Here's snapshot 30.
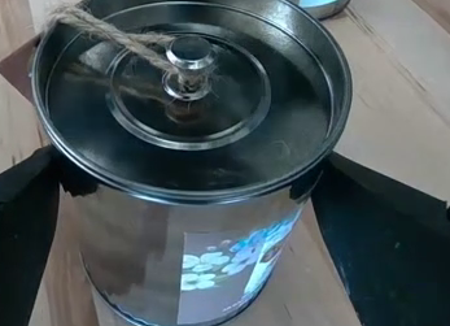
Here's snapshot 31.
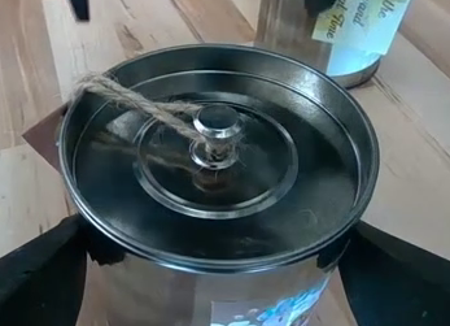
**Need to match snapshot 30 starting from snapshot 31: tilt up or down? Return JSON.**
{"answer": "down"}

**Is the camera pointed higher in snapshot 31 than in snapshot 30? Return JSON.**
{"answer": "yes"}

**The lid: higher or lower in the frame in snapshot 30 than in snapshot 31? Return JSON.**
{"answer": "higher"}

